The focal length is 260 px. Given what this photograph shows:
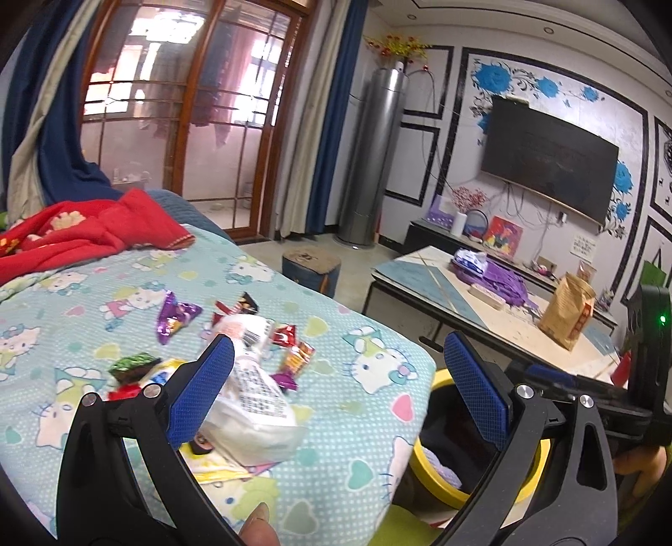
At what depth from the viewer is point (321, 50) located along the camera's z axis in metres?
1.603

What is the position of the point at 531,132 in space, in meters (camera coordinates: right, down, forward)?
(1.634, -1.131, 1.469)

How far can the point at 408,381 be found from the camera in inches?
11.33

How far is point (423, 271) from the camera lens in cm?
106.9

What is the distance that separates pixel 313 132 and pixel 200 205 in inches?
41.84

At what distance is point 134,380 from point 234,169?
6.693 ft

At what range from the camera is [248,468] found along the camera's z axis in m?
0.153

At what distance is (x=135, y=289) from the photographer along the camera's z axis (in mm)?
323

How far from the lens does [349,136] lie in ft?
7.582

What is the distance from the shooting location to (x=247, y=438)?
14.2 cm

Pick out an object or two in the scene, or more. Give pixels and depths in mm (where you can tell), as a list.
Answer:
- cat-print bed sheet [370,416]: 228 mm
- brown paper bag [567,311]
- white printed plastic bag [256,391]: 170 mm
- red blanket [84,235]
- purple wrapper [174,317]: 274 mm

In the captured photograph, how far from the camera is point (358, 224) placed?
2.465 metres

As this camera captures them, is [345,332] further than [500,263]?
No

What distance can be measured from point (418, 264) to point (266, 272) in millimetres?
839

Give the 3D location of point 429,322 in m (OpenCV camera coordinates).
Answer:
(0.327, 0.191, 0.852)

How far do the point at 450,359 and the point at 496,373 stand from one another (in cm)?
2.5

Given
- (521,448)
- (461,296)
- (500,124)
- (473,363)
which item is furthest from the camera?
(500,124)

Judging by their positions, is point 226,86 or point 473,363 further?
point 226,86
